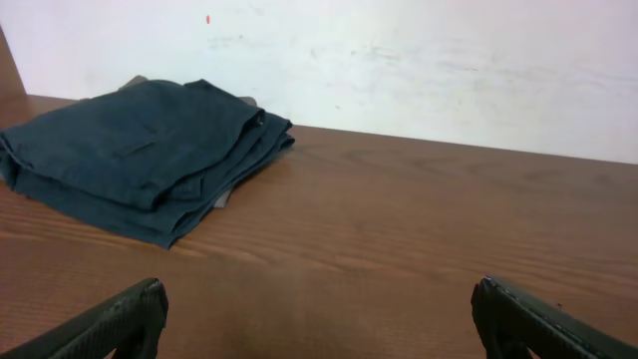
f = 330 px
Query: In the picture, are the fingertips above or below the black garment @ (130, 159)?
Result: below
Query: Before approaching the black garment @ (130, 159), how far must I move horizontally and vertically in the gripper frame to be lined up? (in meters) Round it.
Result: left by 0.22 m, then down by 0.07 m
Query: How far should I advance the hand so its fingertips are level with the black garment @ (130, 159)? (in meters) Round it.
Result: 0.27 m
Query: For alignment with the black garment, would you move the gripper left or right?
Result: left
